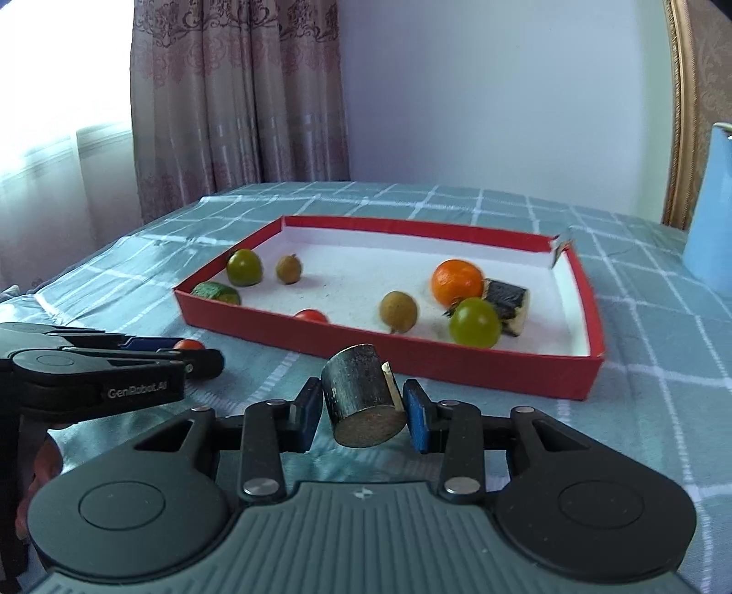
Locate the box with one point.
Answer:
(458,361)

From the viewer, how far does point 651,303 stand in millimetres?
260

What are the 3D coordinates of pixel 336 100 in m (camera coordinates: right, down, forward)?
(-0.116, -0.851, 1.235)

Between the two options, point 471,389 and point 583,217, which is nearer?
point 471,389

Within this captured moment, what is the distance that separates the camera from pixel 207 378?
0.205 m

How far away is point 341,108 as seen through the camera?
4.120 feet

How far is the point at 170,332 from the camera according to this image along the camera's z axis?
10.19 inches

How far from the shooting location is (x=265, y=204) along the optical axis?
23.13 inches

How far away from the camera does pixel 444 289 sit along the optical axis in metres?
0.261

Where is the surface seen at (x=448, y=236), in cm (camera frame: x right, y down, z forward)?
(8.7, -7.2, 34.5)

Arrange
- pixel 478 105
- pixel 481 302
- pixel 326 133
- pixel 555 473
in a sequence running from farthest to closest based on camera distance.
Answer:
1. pixel 326 133
2. pixel 478 105
3. pixel 481 302
4. pixel 555 473

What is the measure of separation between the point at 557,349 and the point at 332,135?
135.8 cm

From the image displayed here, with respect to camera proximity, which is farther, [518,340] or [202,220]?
[202,220]

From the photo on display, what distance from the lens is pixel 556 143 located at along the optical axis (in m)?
0.865

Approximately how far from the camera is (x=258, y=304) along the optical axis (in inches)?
11.36

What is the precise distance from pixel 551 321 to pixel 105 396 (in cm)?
29.0

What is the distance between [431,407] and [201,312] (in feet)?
0.691

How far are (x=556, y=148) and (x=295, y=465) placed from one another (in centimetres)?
112.1
